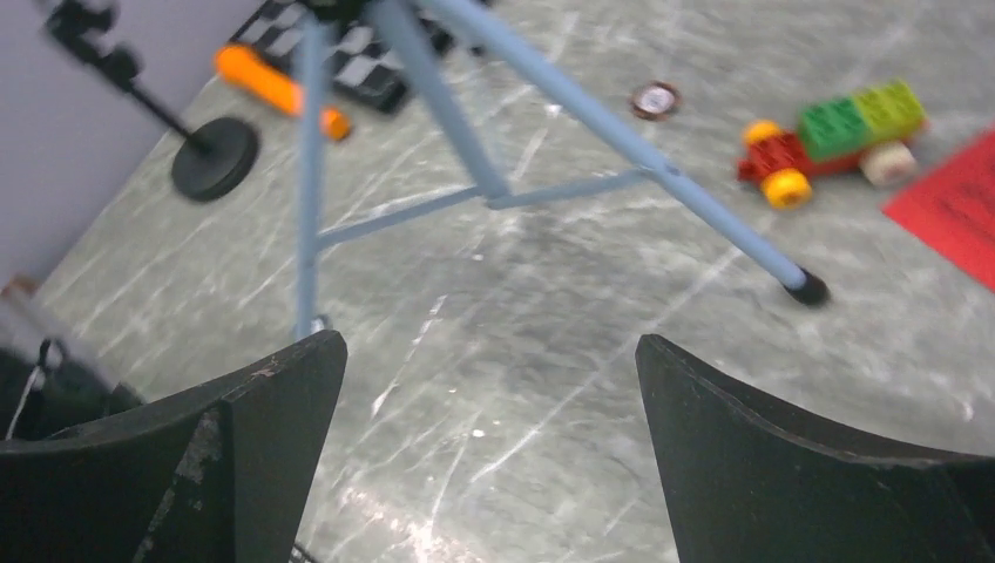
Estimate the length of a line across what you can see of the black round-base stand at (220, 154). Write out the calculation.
Real size ≈ 10.9 cm
Endpoints: (181, 194), (249, 126)
Size in the image = √((249 − 181)² + (194 − 126)²) = 96 px
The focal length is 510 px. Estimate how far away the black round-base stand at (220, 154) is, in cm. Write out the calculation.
Distance = focal length × real size ÷ size in the image = 510 × 10.9 ÷ 96 = 57.9 cm
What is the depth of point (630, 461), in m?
0.324
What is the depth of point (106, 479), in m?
0.062
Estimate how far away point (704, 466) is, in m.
0.098
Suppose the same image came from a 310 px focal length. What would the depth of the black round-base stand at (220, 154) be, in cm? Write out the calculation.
Distance = focal length × real size ÷ size in the image = 310 × 10.9 ÷ 96 = 35.2 cm
